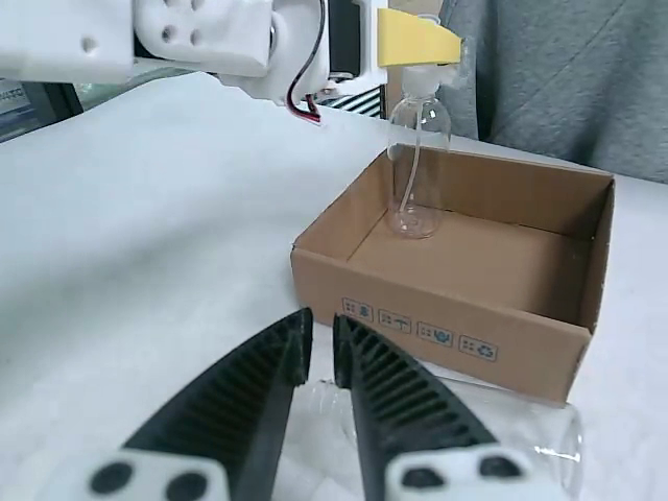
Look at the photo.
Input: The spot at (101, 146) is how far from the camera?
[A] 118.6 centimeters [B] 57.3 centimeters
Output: B
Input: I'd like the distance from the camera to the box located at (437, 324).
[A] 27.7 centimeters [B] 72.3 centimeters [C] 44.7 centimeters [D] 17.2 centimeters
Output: A
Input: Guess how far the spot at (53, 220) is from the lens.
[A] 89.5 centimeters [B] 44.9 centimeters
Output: B
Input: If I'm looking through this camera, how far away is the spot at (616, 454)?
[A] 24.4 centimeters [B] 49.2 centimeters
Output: A
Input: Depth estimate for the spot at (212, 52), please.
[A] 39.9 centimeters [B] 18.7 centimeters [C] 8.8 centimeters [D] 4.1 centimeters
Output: B
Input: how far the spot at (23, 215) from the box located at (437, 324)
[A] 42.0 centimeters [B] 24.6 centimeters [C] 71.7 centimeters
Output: A
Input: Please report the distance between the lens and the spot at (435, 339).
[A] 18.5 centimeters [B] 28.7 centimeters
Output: B
